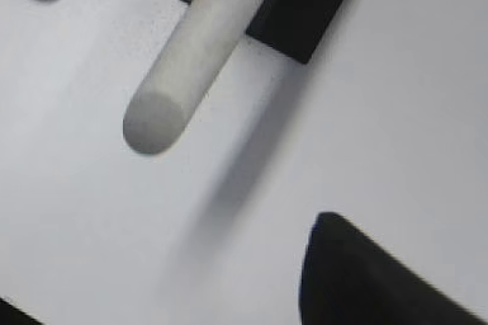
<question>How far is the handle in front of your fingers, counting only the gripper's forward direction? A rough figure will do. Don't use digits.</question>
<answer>three inches</answer>
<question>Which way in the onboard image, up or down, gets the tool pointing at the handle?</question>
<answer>up</answer>
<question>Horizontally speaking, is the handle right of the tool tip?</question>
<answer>yes</answer>
